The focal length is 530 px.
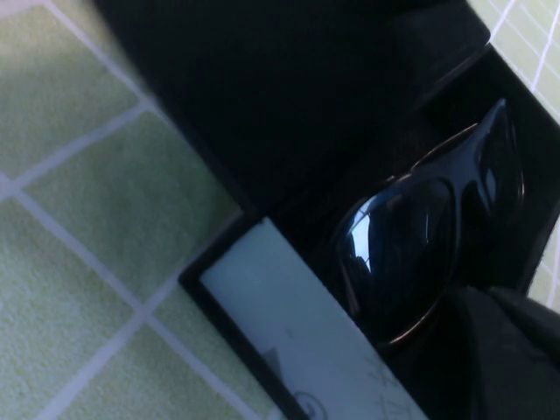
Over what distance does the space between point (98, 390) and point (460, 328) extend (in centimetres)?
7.1

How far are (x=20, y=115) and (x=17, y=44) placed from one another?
2.2 centimetres

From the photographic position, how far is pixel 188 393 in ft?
0.385

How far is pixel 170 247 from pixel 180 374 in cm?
3.1

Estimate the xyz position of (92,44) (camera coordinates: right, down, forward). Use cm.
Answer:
(-5.1, -4.8, 14.7)

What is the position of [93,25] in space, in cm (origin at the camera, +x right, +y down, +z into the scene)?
(-5.2, -5.4, 15.0)

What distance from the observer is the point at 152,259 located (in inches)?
4.98

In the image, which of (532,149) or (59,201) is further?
(532,149)

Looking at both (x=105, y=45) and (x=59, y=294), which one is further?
(x=105, y=45)

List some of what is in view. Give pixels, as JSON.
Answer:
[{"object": "glasses", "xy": [420, 237]}]

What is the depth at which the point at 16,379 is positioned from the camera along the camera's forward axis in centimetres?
10.0

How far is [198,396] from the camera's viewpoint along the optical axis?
0.118 metres

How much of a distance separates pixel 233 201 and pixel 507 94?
12.8 cm

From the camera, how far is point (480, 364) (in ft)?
0.266

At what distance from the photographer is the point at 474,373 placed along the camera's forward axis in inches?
3.12

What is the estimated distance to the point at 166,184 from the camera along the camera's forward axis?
5.46 inches

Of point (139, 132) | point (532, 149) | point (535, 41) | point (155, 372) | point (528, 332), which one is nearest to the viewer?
point (528, 332)

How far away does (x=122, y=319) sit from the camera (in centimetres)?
11.6
